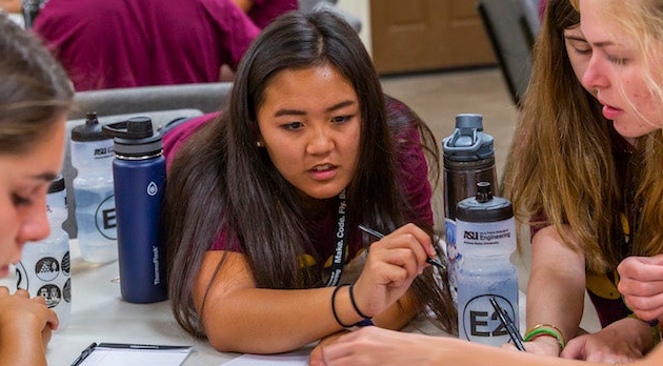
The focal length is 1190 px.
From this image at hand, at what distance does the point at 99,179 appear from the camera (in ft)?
7.65

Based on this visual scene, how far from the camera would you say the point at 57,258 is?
6.65ft

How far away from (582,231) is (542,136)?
0.59 feet

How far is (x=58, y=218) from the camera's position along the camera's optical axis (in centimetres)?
207

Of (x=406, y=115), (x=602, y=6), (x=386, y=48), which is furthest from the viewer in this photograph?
(x=386, y=48)

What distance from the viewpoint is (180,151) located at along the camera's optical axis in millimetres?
2160

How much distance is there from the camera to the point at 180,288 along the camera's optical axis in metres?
2.00

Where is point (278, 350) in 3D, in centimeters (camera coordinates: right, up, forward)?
(-8, -26, 188)

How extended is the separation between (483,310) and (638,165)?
1.20 ft

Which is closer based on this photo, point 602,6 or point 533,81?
point 602,6

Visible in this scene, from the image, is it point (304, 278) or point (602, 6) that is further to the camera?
point (304, 278)

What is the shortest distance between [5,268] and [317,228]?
105 centimetres

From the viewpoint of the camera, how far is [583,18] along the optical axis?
1.62 metres

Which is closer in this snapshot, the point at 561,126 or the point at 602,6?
the point at 602,6

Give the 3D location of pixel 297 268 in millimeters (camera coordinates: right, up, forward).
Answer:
(-57, -143, 1997)

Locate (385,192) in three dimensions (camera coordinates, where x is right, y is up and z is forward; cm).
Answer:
(10, -2, 211)

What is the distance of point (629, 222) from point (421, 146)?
0.41 metres

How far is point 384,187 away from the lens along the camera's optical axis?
2.10 m

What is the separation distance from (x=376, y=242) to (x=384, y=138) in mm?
312

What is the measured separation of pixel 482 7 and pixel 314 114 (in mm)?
2826

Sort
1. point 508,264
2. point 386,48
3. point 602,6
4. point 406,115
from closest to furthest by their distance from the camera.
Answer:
point 602,6 < point 508,264 < point 406,115 < point 386,48

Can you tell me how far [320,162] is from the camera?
2.00m

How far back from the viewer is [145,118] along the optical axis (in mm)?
2119
